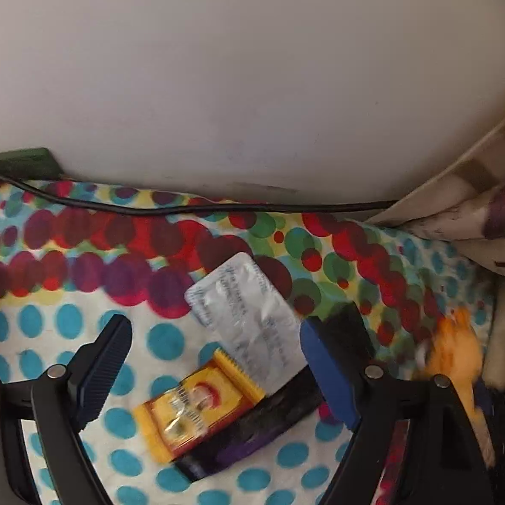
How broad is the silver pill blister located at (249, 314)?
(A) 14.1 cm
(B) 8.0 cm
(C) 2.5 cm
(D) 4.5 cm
(D) 4.5 cm
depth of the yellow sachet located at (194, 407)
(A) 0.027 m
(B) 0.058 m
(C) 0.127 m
(C) 0.127 m
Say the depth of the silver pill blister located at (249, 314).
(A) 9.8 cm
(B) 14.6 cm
(B) 14.6 cm
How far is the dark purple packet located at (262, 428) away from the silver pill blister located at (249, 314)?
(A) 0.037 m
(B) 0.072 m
(B) 0.072 m
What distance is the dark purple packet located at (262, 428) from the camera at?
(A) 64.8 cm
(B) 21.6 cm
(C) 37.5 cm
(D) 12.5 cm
(D) 12.5 cm
